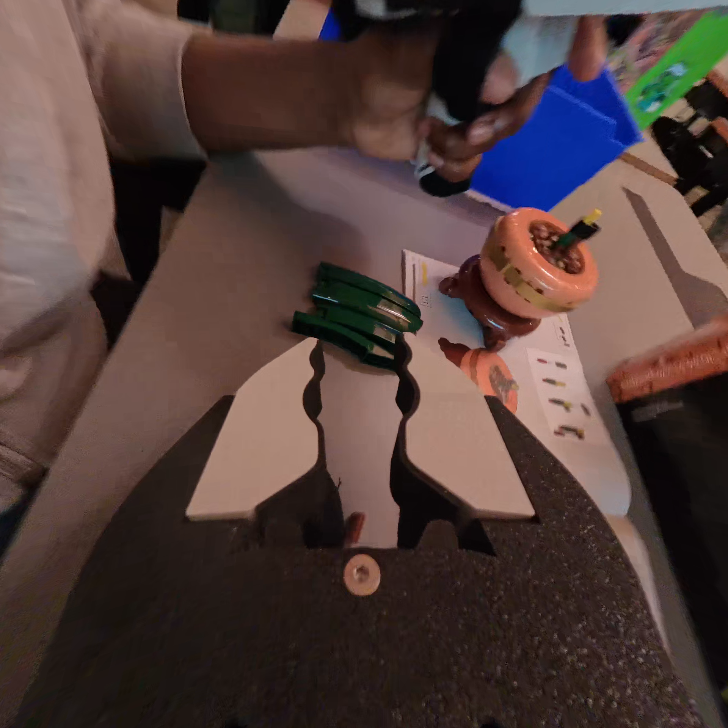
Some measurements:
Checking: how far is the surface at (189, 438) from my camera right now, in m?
About 0.078 meters.
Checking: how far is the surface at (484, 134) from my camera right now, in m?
About 0.150 meters.
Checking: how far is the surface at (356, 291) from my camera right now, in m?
About 0.212 meters.
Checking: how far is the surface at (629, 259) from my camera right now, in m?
About 0.405 meters.
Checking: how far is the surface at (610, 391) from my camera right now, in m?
About 0.278 meters.
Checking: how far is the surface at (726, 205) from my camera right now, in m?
About 1.882 meters.
